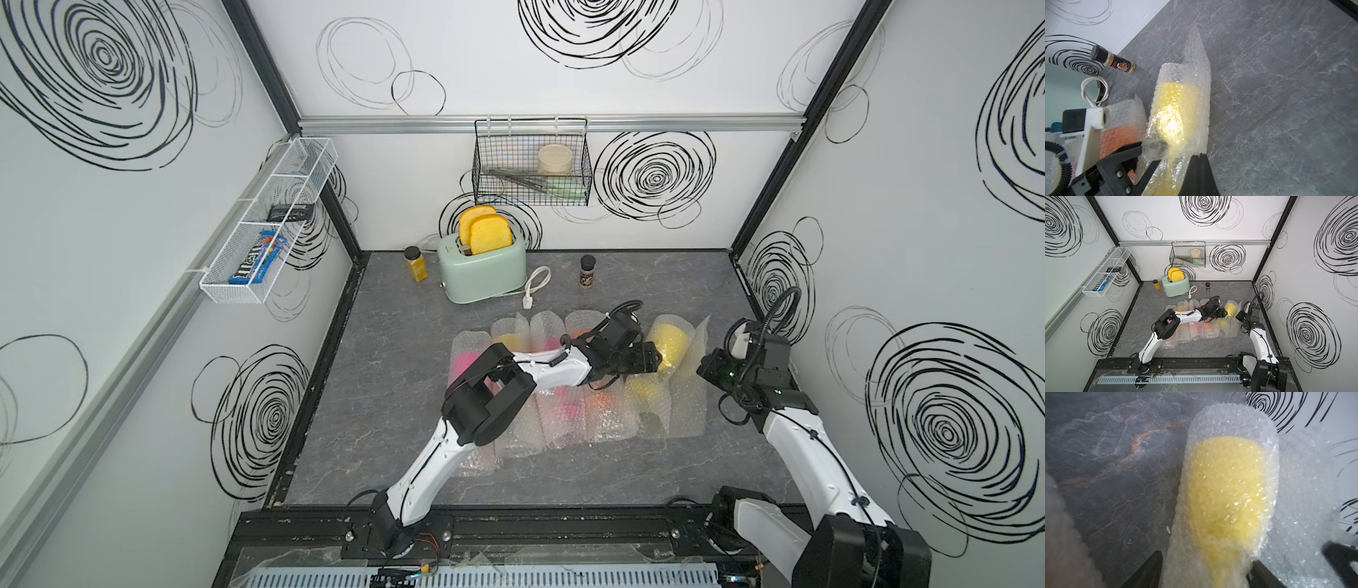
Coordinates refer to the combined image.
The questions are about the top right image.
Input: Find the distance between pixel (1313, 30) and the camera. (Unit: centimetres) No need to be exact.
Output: 17 cm.
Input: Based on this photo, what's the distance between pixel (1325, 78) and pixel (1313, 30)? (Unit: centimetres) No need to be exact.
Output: 7 cm.
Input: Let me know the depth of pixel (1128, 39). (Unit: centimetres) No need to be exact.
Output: 47 cm.
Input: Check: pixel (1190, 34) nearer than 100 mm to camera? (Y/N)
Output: N.
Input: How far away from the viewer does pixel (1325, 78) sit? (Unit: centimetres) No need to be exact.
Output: 15 cm.
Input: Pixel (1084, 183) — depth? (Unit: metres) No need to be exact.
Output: 0.13 m.
